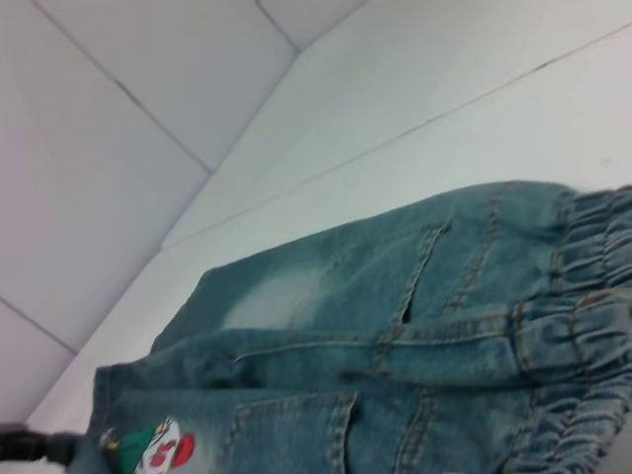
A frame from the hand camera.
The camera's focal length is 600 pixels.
The point at (500, 136) or the waist at (582, 296): which one is farther away from the camera? Answer: The point at (500, 136), I'd say.
From the camera's point of view, is the point at (436, 38) or the point at (128, 275) farther away? Answer: Looks like the point at (128, 275).
What is the depth value of the point at (77, 135)? (in cm) Roughly is fine. Answer: Maybe 94 centimeters.
What's the range from the camera to the point at (480, 98)? (in cm) Roughly is fine. Answer: About 51 centimeters from the camera.
Where along the depth axis is the point at (26, 96), counting from the camera? (in cm) Roughly is fine. Answer: Estimated at 90 centimeters.
i need the depth for the point at (349, 103)
(in cm) Roughly is fine. Answer: The camera is 78 centimeters from the point at (349, 103).
